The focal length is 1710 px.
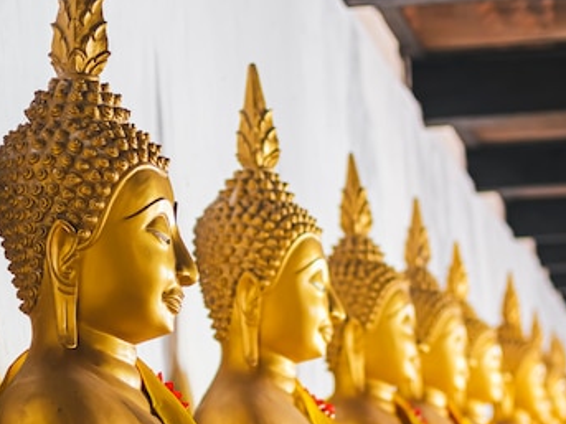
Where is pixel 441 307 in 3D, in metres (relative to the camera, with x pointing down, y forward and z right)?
(0.22, 3.90, 0.36)

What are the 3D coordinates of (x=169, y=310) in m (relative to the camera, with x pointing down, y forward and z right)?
(0.12, 2.06, -0.14)

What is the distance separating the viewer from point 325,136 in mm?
4478

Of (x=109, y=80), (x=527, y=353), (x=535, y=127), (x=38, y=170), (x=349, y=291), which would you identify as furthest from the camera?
(x=535, y=127)

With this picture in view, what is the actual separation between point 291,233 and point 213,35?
798mm

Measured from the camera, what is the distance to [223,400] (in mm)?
2646

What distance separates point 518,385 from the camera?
5417mm

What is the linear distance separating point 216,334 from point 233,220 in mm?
188

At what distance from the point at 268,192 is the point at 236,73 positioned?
0.85 meters

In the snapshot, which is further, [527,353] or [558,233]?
[558,233]

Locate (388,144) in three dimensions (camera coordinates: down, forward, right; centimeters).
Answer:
(-22, 548, 34)

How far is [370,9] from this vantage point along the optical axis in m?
5.59

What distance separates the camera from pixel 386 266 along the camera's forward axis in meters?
3.48

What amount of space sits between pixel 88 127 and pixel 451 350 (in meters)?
2.05

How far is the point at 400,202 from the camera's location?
5573 millimetres

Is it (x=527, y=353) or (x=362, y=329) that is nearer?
(x=362, y=329)

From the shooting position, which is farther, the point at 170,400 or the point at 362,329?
the point at 362,329

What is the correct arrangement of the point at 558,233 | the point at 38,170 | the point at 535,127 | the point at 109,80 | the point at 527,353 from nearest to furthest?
the point at 38,170
the point at 109,80
the point at 527,353
the point at 535,127
the point at 558,233

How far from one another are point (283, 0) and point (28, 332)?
6.14 feet

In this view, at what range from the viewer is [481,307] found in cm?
744

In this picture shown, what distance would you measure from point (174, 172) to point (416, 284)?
1.17 meters

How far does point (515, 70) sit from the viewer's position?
6.20 metres

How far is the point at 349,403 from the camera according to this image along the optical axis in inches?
129
